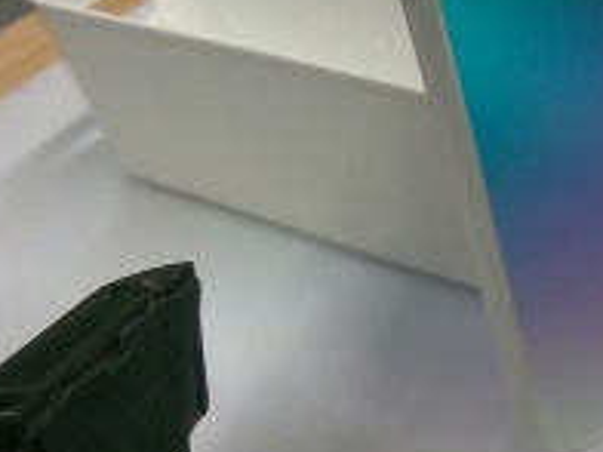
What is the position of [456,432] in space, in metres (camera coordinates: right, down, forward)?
(0.055, 0.073, 0.227)

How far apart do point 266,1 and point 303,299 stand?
15.2 centimetres

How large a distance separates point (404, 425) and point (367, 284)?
6.8cm

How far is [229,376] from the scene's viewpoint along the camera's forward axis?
0.258m

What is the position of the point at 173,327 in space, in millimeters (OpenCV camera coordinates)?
(-16, 13, 88)

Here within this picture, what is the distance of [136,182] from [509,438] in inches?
8.53

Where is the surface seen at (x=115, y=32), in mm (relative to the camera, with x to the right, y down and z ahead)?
(-66, -71, 269)

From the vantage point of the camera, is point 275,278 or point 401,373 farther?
point 275,278

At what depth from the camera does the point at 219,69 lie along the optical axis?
0.828 feet

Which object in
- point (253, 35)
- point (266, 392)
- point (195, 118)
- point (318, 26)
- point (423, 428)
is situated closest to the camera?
point (423, 428)

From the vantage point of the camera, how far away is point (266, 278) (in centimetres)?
29.1

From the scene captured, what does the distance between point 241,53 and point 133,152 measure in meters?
0.103

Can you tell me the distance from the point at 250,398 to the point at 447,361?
0.075 m

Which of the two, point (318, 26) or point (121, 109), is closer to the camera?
point (121, 109)

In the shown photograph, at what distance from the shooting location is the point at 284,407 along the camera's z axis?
24.5 cm

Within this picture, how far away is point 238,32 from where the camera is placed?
362mm

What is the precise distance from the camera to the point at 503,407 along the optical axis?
23.0 cm

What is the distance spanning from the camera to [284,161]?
0.271 metres

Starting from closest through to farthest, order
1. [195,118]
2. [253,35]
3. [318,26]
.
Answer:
[195,118], [318,26], [253,35]

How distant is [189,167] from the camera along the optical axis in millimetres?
309

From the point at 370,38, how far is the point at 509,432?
0.621 ft

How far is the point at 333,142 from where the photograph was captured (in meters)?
0.248

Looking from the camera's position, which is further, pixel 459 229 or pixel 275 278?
pixel 275 278
